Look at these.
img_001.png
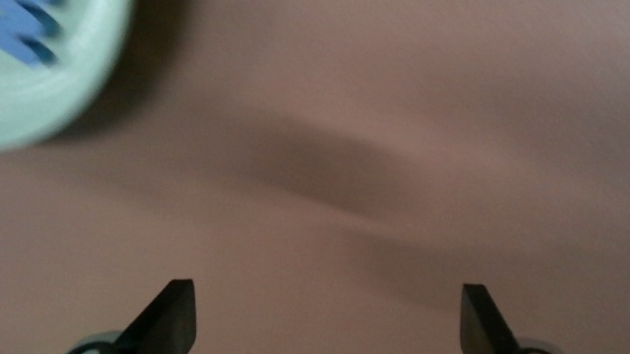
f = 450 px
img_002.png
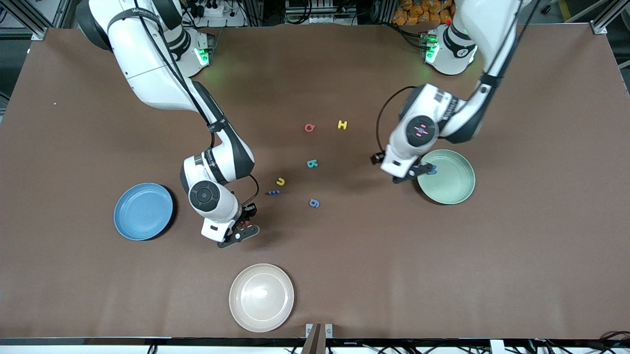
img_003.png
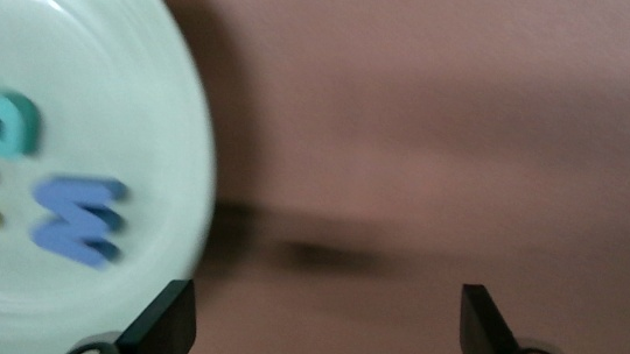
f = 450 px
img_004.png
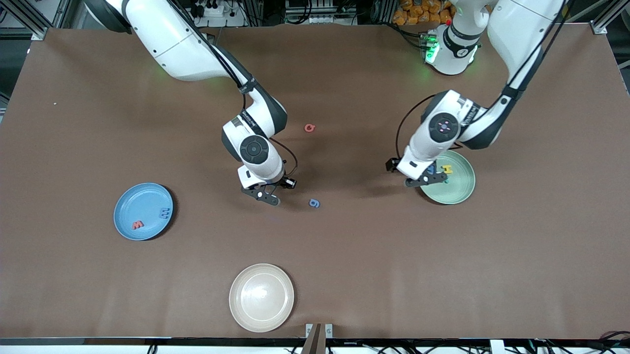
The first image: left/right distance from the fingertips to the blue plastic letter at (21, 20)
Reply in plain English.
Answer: The side offset from the fingertips to the blue plastic letter at (21, 20) works out to 13cm to the left.
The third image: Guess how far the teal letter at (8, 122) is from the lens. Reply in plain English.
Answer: The depth of the teal letter at (8, 122) is 17cm.
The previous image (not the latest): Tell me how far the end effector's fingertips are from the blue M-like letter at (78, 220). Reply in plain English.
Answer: The separation between the fingertips and the blue M-like letter at (78, 220) measures 11cm.
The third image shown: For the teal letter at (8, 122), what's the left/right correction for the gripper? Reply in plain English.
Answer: Measured left/right from the fingertips, the teal letter at (8, 122) sits 12cm to the left.
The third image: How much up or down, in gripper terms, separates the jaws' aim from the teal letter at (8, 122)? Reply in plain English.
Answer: Aligning the fingers with the teal letter at (8, 122), as seen in the wrist camera, takes a vertical move of 7cm up.
